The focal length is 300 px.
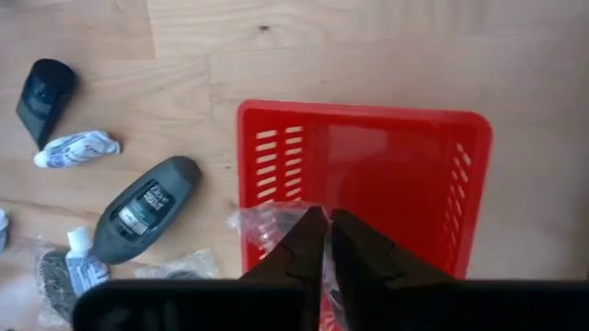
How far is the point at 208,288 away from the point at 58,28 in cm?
31.6

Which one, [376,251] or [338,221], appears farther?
[338,221]

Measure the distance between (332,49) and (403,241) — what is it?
131 millimetres

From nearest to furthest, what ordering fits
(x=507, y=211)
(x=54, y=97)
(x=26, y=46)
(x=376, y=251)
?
(x=376, y=251)
(x=507, y=211)
(x=54, y=97)
(x=26, y=46)

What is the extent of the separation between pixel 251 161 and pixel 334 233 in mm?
88

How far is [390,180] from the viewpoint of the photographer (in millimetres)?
188

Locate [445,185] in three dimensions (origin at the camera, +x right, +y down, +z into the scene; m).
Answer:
(0.089, 0.011, 0.177)

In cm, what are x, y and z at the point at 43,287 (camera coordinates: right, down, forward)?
(-32.0, 15.2, 37.4)

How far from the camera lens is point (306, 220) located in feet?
0.300

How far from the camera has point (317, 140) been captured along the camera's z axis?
19.8 cm

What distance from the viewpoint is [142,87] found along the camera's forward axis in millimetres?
236

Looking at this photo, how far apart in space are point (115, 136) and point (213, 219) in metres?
0.116

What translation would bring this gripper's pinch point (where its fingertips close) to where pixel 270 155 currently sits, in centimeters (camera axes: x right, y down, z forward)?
(-2.7, -2.6, 7.7)

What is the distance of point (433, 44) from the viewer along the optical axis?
0.161 meters

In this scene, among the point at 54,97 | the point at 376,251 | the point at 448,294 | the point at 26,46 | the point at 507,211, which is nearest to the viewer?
the point at 448,294

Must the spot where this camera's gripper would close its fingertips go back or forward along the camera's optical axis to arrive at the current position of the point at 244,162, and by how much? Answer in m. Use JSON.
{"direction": "forward", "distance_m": 0.058}

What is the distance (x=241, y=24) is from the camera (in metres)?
0.194

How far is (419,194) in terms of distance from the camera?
184 millimetres

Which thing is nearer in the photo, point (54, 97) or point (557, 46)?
point (557, 46)

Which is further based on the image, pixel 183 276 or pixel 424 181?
pixel 183 276

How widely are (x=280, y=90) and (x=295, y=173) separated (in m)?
0.056

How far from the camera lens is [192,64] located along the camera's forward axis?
215 millimetres

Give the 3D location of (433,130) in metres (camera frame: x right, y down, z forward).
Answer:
(0.079, -0.021, 0.169)

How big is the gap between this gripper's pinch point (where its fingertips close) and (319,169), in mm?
95

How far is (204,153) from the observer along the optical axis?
0.232 meters

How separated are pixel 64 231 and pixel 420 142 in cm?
37.1

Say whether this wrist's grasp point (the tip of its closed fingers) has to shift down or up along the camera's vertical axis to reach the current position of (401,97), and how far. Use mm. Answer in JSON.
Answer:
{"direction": "up", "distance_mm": 60}
